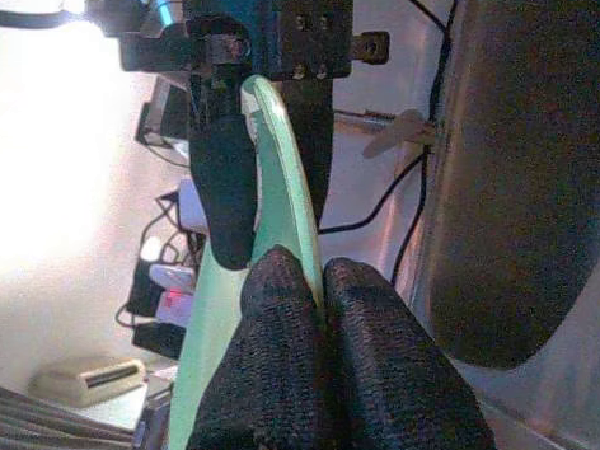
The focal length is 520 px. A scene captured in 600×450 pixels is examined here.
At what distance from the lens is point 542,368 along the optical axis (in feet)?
0.651

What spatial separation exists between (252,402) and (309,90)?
0.143m

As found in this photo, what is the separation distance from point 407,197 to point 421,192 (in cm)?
1.7

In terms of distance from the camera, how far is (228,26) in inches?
6.62

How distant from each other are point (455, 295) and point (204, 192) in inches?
13.99

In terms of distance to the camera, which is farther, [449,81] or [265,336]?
[449,81]

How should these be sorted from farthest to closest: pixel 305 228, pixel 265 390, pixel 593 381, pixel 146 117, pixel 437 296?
pixel 146 117, pixel 437 296, pixel 593 381, pixel 305 228, pixel 265 390

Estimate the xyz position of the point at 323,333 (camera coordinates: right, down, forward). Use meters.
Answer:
(0.004, 0.017, 0.077)

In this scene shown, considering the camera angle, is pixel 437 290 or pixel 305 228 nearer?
pixel 305 228

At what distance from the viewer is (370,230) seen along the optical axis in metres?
0.615

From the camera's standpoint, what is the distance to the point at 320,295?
87 mm

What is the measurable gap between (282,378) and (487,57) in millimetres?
556

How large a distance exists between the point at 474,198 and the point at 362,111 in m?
0.196

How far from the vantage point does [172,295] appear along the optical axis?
0.673 m

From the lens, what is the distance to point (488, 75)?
542mm

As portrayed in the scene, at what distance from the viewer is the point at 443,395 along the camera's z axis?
0.062 m

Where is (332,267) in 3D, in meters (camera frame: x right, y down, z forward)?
(0.006, 0.008, 0.090)

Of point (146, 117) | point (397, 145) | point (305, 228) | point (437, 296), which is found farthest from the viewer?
point (146, 117)

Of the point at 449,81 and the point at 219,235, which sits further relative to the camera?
the point at 449,81

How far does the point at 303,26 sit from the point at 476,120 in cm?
41.0

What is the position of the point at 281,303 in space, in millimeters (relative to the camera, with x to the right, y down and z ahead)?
(-3, 12, 75)

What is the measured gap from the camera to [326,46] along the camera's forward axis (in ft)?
0.588

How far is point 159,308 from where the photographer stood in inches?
26.98
